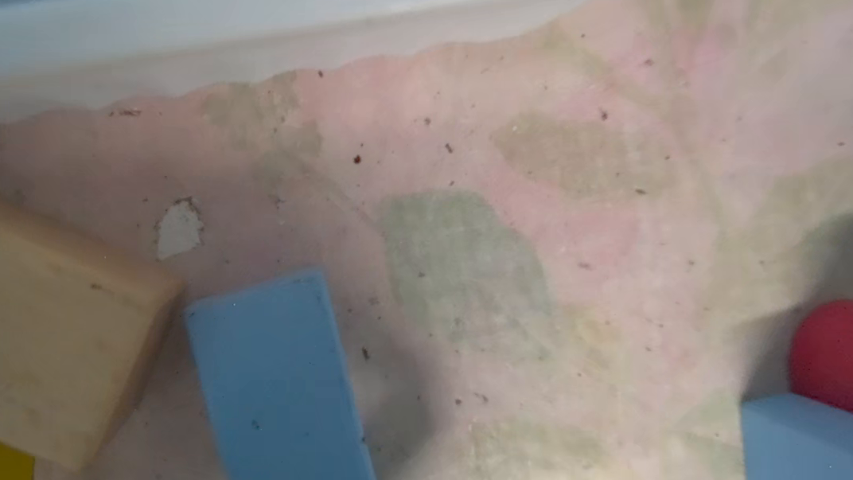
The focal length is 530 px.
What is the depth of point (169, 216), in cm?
11.2
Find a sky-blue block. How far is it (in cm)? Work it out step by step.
Pixel: (267, 352)
Opposite edges: (222, 460), (361, 425)
Size in the image = sqrt((361 - 222)^2 + (460 - 425)^2) = 143 px
Actual size: about 2.7 cm
Distance from the camera = focal length * actual size / size in the image = 530 * 2.7 / 143 = 10.0 cm
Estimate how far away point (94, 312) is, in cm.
8.5
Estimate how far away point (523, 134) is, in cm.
12.0
